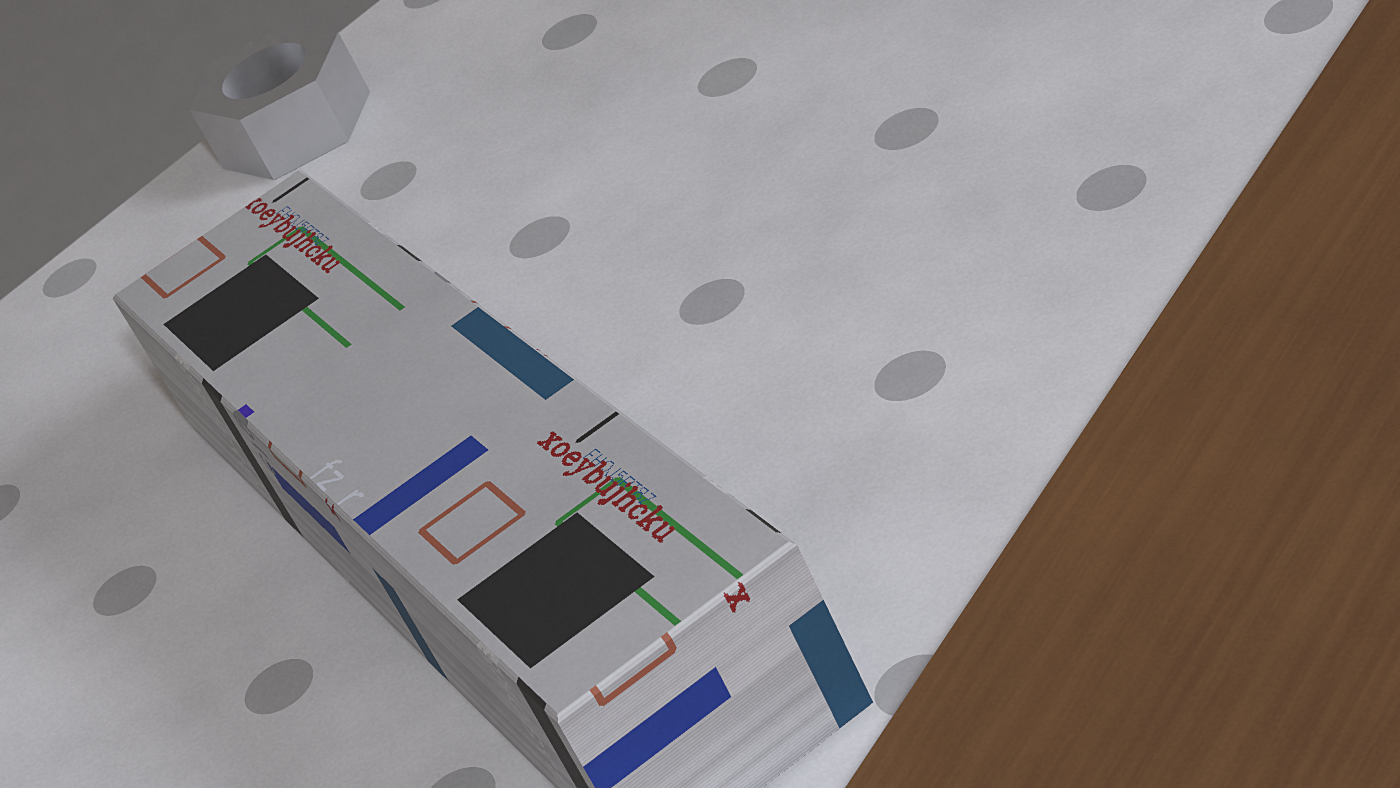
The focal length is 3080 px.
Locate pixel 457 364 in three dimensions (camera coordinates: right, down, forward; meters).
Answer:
(-0.041, -0.005, 0.527)

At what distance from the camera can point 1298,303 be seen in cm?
51.0

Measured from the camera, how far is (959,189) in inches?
22.66

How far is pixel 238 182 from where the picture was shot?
0.683m

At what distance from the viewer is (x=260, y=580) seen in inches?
22.19

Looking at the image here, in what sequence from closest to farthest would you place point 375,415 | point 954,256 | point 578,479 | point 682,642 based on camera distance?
1. point 682,642
2. point 578,479
3. point 375,415
4. point 954,256

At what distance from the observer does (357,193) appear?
0.659 meters

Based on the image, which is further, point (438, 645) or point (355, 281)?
point (355, 281)

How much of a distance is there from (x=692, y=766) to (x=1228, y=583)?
0.280 feet

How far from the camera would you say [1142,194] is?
55.3 centimetres

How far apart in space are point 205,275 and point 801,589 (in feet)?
0.561

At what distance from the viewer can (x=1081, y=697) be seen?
0.459m

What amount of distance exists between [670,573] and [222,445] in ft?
0.500

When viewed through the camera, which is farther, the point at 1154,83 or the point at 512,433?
the point at 1154,83

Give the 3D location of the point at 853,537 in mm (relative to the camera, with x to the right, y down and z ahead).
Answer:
(25, 24, 510)

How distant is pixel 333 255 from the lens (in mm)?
570

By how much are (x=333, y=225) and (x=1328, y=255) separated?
0.185m
